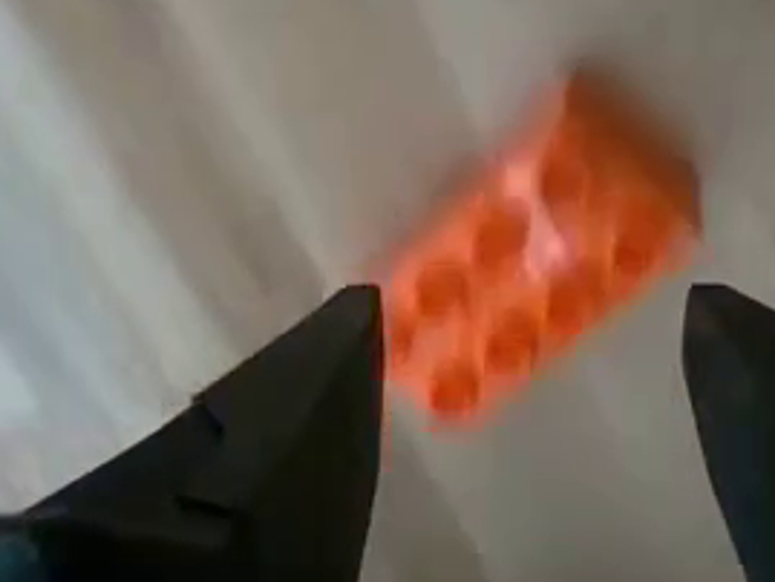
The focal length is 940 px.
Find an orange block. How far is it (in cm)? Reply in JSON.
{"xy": [543, 246], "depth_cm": 16.4}
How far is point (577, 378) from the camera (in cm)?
19.9
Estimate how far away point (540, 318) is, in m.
0.17
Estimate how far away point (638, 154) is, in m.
0.17
